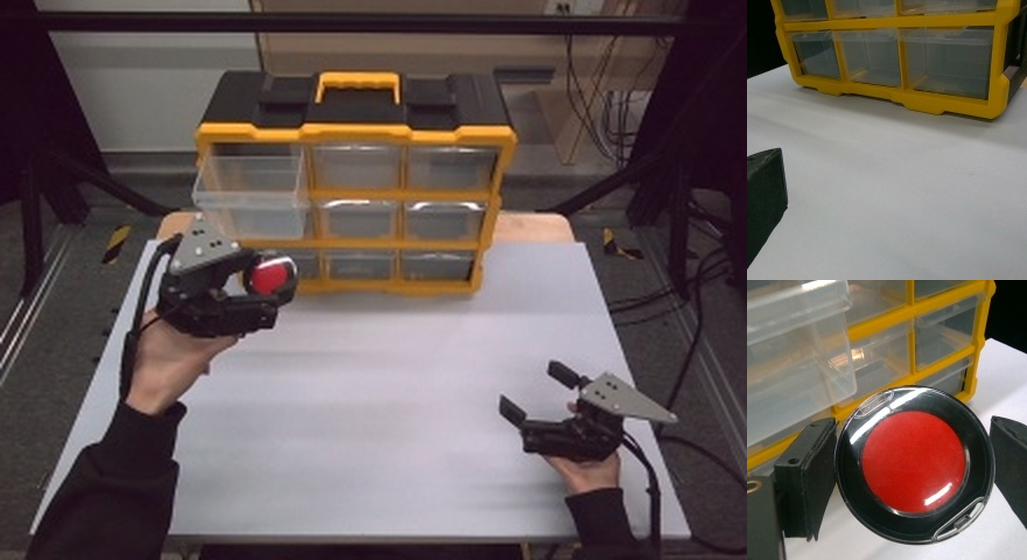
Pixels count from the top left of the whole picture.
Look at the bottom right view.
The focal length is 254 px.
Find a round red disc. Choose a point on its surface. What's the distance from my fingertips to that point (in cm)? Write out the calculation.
Where the fingertips would meet: at (909, 434), depth ≈ 11.2 cm
Round red disc: at (915, 460), depth ≈ 7.9 cm
Forward = object depth - fingertip depth = 7.9 - 11.2 = -3.3 cm
Right of the fingertips ≈ -0.1 cm
Down from the fingertips ≈ 0.6 cm
Distance = √(forward² + right² + down²) = √((-3.3)² + (-0.1)² + 0.6²) = 3.4 cm
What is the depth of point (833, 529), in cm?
33.0
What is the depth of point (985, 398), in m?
0.482
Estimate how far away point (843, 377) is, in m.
0.173
